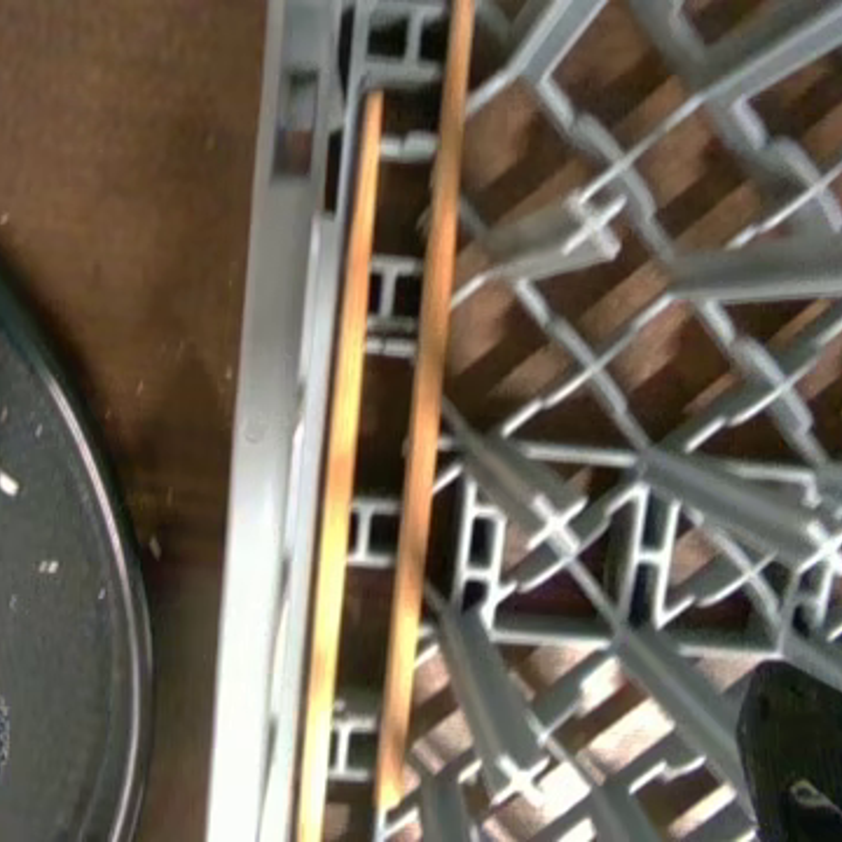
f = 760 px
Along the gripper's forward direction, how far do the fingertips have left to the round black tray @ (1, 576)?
Approximately 4.6 in.
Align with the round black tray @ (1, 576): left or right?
Left.
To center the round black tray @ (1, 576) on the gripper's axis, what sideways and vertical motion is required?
4.3 in to the left, 2.7 in down.
